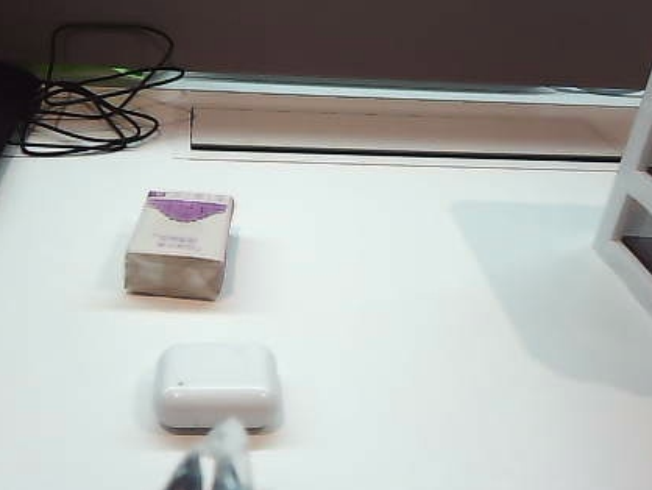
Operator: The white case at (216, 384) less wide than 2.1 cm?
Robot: No.
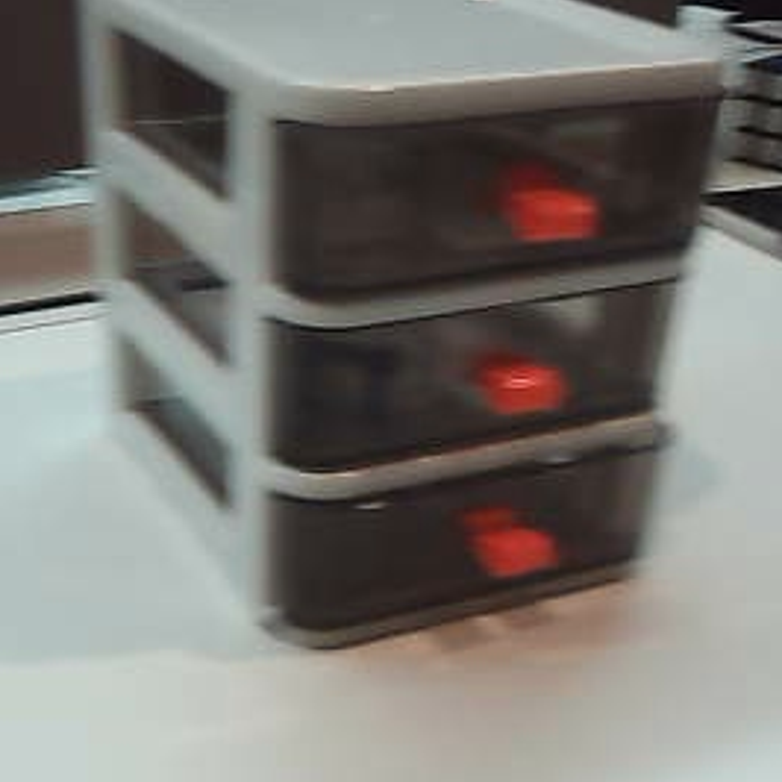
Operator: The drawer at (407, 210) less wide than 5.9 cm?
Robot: Yes.
